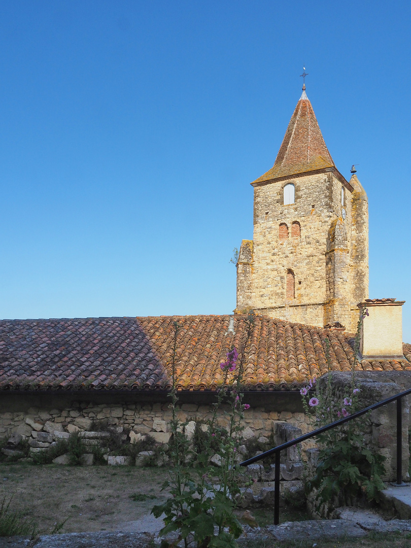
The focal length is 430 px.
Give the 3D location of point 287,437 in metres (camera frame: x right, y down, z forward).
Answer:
(1.63, 3.25, 8.56)

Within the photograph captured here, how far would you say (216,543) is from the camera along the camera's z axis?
262cm

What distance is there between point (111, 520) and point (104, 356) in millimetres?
6481

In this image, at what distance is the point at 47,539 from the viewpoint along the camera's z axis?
122 inches

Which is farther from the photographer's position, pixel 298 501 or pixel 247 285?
pixel 247 285

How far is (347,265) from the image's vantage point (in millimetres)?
23609

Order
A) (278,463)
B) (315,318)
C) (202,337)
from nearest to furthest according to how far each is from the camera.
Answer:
(278,463) < (202,337) < (315,318)

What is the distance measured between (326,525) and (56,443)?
8.15 m

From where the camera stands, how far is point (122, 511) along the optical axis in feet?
20.9

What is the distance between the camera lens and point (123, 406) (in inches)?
412

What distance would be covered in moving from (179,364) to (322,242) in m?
16.1

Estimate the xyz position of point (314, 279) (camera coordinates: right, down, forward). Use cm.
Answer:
(632, 34, 2492)

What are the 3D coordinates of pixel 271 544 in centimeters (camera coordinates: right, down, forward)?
(47, 193, 307)

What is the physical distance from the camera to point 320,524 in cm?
342

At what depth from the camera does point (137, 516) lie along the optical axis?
240 inches

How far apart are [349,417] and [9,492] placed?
6.21m

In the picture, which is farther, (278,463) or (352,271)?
(352,271)

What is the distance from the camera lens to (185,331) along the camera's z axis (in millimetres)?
14023

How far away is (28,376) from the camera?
10.8 metres

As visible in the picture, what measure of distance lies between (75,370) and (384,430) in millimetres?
8730

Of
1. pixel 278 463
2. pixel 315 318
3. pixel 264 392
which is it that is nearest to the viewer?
pixel 278 463

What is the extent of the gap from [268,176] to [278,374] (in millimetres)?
19439
